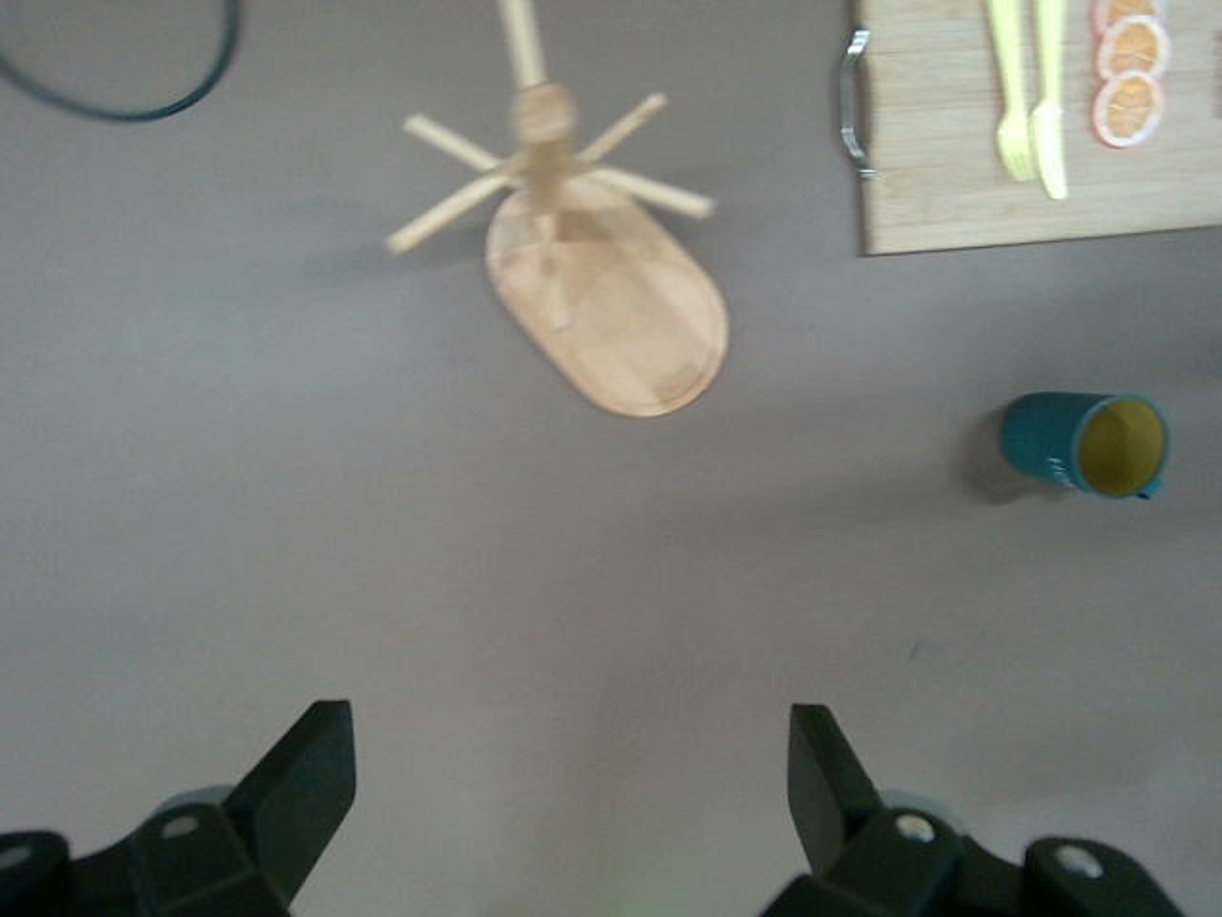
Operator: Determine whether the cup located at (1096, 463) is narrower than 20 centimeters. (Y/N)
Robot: Y
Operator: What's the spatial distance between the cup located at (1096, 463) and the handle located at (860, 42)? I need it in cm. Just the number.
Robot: 40.3
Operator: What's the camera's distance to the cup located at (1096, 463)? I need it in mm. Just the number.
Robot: 631
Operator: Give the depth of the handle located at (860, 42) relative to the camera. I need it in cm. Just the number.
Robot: 58.8
